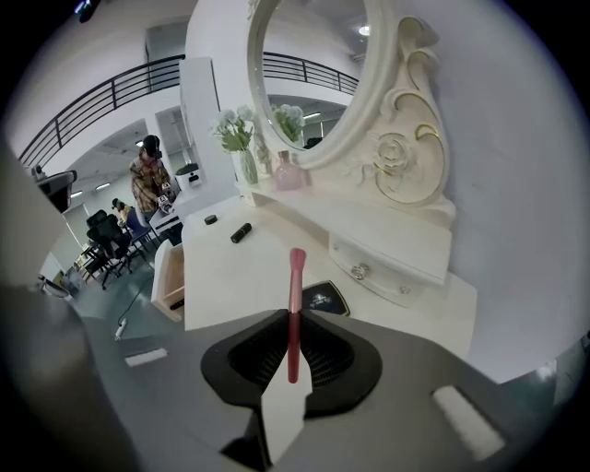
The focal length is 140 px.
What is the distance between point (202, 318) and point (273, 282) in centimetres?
14.8

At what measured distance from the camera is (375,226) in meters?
0.200

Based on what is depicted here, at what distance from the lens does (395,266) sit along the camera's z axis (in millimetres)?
141

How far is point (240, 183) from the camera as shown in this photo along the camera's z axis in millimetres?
566

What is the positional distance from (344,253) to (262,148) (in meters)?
0.503

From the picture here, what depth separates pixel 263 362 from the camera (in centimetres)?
7.5

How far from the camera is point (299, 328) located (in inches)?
3.95

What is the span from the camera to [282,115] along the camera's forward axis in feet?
1.474

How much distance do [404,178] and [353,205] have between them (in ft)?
0.354

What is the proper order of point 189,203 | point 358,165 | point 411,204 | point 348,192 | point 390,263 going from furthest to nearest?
point 189,203
point 348,192
point 358,165
point 411,204
point 390,263

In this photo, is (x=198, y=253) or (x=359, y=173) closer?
(x=359, y=173)

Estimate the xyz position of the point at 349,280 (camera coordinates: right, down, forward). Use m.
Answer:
(0.097, 0.071, 0.230)

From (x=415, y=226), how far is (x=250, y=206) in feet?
1.848

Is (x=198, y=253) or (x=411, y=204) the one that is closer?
(x=411, y=204)

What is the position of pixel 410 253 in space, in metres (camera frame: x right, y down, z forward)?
(0.147, 0.016, 0.146)

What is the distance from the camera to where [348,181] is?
0.934 ft

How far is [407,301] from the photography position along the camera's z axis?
0.163m

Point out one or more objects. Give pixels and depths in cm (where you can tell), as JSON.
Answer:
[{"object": "slim pink makeup stick", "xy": [293, 310]}, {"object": "shelf drawer knob", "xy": [360, 272], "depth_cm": 19.4}]
